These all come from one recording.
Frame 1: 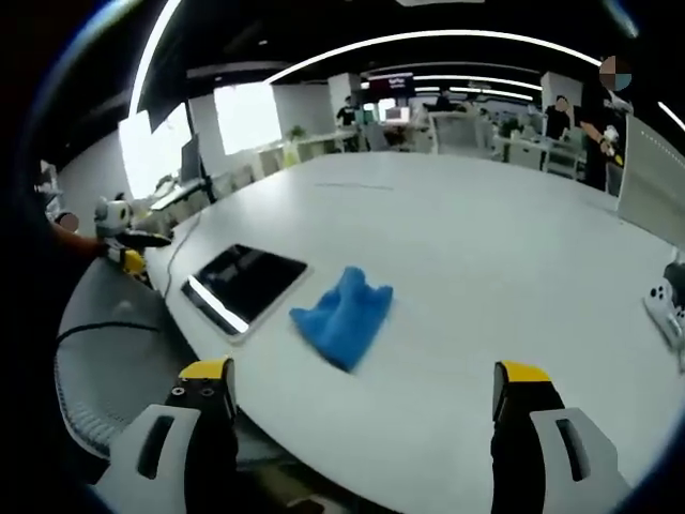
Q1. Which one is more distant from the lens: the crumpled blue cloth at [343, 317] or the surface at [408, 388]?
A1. crumpled blue cloth at [343, 317]

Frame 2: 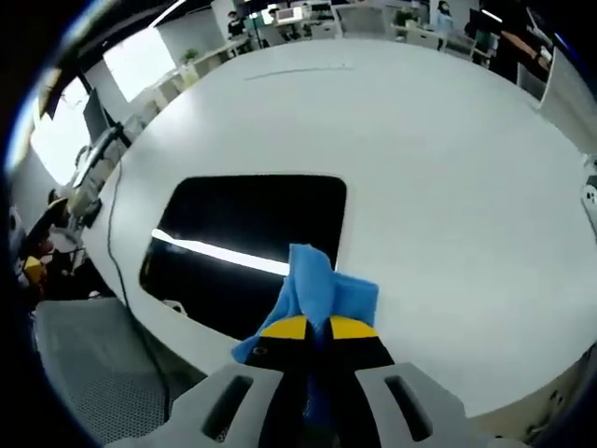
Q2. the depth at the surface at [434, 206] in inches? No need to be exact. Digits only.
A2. 6

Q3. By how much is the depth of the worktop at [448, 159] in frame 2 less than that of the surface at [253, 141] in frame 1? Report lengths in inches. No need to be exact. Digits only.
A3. 172

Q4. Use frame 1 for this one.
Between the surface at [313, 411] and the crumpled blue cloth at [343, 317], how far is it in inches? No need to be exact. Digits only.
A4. 4

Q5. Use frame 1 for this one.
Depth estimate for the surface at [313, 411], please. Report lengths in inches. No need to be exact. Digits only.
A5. 6

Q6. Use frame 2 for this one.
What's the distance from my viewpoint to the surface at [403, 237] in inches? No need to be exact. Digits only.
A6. 6

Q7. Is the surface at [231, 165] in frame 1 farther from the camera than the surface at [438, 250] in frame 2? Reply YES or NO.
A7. YES

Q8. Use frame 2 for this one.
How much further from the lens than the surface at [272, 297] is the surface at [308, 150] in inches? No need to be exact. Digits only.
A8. 3

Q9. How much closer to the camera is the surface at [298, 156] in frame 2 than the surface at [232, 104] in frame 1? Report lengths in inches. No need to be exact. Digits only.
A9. 142

